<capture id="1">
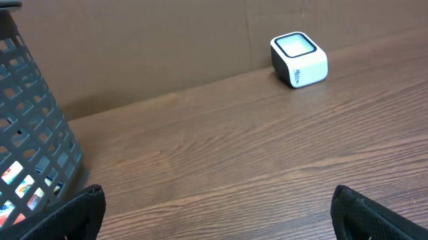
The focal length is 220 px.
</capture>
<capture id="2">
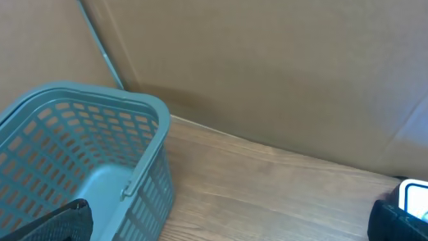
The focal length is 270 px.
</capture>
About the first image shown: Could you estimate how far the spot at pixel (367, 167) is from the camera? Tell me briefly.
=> Somewhere near 278mm.
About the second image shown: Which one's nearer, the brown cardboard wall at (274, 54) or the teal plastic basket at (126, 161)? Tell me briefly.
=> The brown cardboard wall is nearer.
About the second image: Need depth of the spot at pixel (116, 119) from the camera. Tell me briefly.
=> I'd estimate 527mm.
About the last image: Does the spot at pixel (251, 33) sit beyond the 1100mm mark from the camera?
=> no
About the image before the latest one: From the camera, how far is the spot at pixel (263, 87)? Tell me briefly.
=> Roughly 519mm from the viewpoint.
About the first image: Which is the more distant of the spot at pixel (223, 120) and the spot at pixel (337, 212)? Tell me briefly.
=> The farther one is the spot at pixel (223, 120).
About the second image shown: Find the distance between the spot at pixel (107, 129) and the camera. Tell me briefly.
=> Maybe 572mm.
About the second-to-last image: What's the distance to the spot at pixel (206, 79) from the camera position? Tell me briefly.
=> The camera is 632mm from the spot at pixel (206, 79).
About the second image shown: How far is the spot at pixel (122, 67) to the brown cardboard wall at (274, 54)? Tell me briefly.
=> It comes to 473mm.
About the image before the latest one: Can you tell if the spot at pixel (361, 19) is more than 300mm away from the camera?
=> yes
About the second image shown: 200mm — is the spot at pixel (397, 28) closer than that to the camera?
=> no
